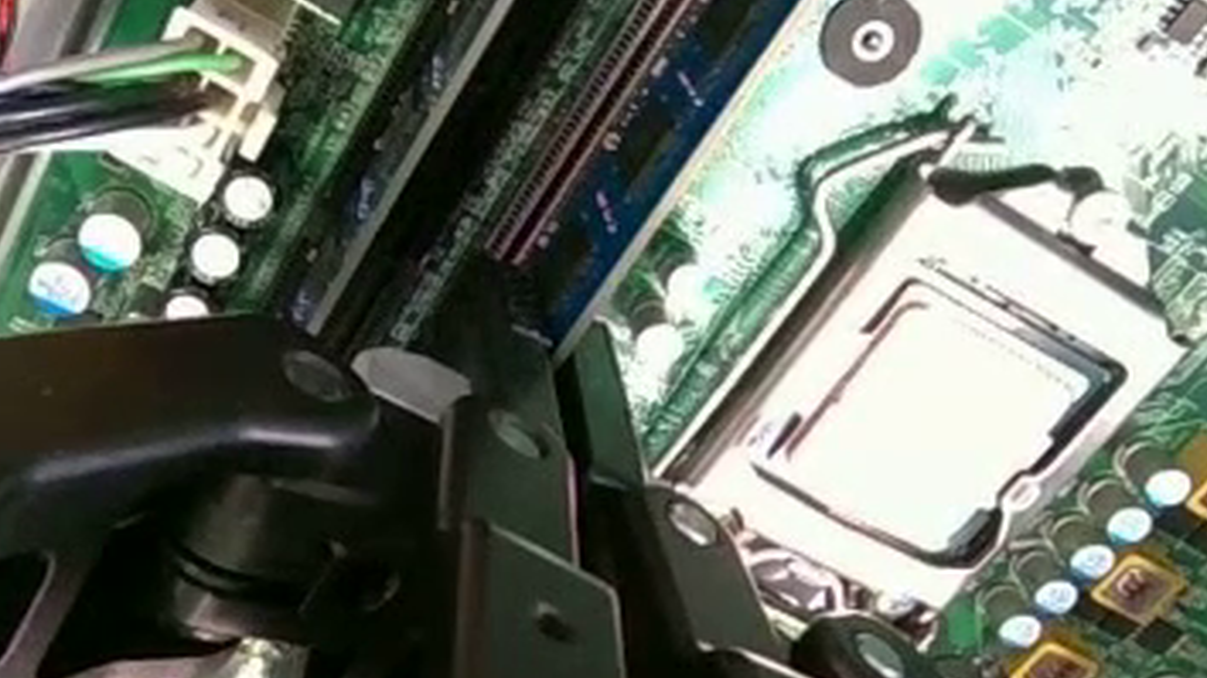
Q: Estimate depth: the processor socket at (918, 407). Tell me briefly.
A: The camera sees the processor socket at (918, 407) at a depth of 18.1 centimetres.
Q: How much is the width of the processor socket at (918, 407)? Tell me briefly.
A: In reality, the processor socket at (918, 407) is 5.5 centimetres wide.
